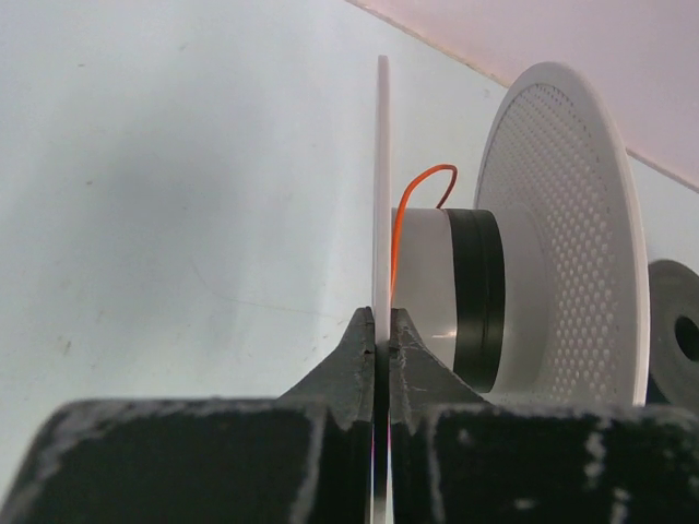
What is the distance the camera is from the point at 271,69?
19.39 inches

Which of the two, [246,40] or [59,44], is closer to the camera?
[59,44]

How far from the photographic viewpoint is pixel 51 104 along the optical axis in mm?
394

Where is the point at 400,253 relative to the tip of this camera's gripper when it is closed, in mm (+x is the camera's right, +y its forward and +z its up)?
(8, 25, 22)

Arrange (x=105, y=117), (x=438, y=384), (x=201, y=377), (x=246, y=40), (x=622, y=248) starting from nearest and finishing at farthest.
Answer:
(x=438, y=384)
(x=622, y=248)
(x=201, y=377)
(x=105, y=117)
(x=246, y=40)

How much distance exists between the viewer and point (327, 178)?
47.3 cm

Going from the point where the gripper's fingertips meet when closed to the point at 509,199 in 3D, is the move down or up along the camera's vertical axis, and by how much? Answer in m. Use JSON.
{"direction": "up", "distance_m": 0.046}

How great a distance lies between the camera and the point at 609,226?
0.125 meters

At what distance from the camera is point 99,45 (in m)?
0.427

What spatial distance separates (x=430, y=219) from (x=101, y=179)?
311 mm

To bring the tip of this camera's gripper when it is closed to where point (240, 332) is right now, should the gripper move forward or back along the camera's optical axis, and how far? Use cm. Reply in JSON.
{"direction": "forward", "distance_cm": 24.0}

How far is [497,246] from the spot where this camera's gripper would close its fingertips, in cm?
5.7

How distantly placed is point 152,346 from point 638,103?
0.716m

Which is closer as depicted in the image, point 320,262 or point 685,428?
point 685,428

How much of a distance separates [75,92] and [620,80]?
661 mm

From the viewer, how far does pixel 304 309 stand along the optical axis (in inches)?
16.39

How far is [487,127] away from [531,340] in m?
0.498

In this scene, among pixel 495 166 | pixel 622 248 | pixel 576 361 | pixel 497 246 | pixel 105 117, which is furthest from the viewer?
pixel 105 117

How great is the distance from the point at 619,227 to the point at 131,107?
414 millimetres

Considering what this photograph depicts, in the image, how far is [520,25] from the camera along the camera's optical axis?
0.585 metres

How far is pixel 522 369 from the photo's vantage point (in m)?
0.166

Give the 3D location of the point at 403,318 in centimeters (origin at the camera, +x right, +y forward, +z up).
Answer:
(1.6, 13.3, -1.6)

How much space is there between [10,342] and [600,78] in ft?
2.385

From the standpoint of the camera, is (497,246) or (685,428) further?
(497,246)

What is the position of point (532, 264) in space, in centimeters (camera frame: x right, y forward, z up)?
(6.7, 16.7, -0.1)

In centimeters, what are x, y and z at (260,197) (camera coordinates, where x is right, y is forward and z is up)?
(-8.0, 43.7, 5.9)

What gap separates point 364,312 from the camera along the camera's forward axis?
0.462 feet
